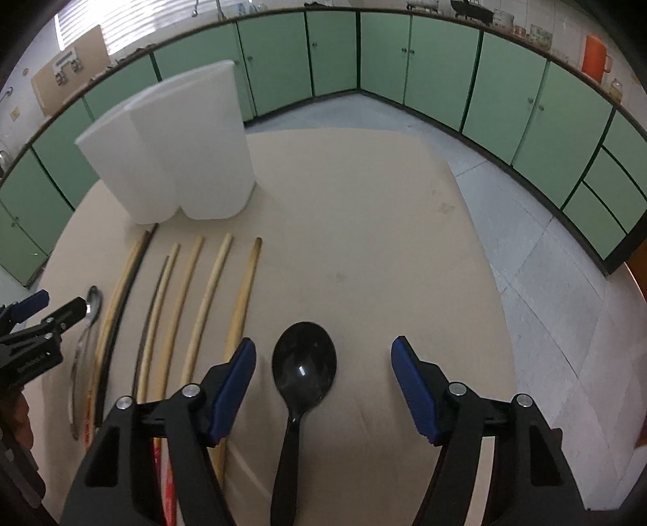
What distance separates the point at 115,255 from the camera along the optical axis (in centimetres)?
19.1

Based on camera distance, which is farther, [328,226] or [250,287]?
[328,226]

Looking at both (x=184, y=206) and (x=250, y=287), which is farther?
(x=184, y=206)

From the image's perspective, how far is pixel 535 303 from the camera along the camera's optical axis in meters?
0.66

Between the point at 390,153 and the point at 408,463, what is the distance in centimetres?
27.1

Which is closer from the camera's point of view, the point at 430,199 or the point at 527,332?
the point at 430,199

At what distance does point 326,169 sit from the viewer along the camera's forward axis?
0.23 meters

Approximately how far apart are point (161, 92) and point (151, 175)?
0.289 feet

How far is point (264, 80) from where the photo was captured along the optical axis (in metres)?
1.14

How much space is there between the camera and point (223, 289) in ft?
0.53

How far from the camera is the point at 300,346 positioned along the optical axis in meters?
0.13

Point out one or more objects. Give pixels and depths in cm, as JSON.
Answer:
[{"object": "beige table", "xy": [364, 202], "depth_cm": 19.8}, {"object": "black plastic spoon", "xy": [305, 364], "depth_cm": 12.2}]

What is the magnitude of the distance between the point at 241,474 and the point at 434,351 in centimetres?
13.3

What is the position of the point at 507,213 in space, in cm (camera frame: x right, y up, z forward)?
(83.3, 28.2, 87.0)

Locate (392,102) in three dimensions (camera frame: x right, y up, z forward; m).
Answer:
(0.495, 1.239, 1.417)

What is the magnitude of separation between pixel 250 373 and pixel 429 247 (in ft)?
0.48

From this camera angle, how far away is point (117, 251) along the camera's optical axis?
193mm

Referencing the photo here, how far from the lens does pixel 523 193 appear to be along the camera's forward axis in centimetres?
94.1
